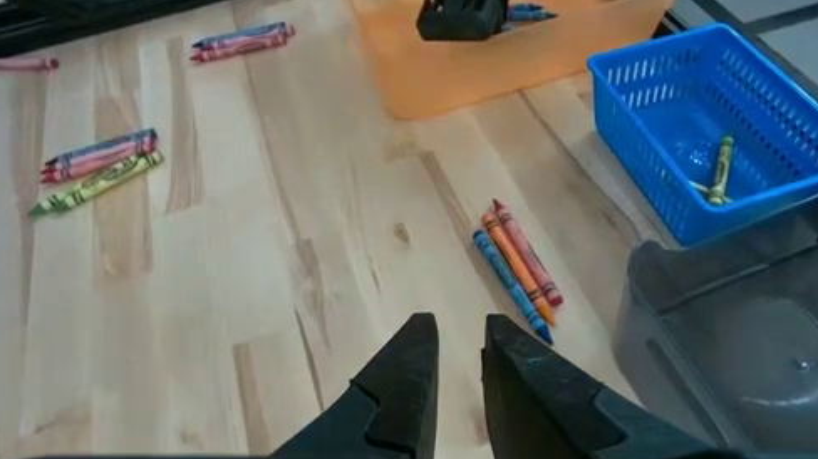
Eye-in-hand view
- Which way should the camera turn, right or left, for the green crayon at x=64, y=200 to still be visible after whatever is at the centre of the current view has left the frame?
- Left.
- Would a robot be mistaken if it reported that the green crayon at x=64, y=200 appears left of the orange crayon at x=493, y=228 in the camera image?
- No.
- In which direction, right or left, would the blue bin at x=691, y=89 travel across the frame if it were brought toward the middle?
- Left.
